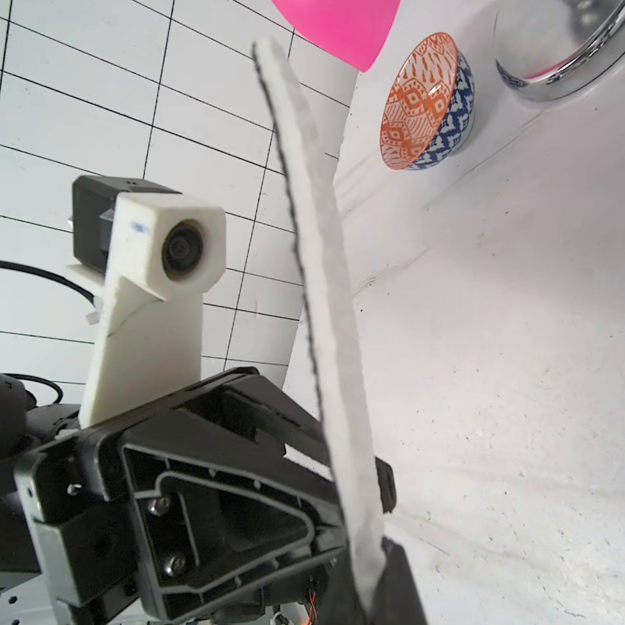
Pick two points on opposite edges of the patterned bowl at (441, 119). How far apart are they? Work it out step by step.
Actual size ≈ 12.0 cm
Edge pixels: (425, 167), (428, 36)
Size in the image = √((428 - 425)² + (167 - 36)²) = 131 px
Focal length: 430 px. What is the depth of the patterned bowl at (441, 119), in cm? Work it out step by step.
Distance = focal length · actual size / size in the image = 430 · 12.0 / 131 = 39.4 cm
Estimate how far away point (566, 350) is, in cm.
29.9
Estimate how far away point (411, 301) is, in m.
0.465
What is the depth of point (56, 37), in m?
0.553
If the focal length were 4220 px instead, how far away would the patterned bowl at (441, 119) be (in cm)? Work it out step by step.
Distance = focal length · actual size / size in the image = 4220 · 12.0 / 131 = 386.6 cm
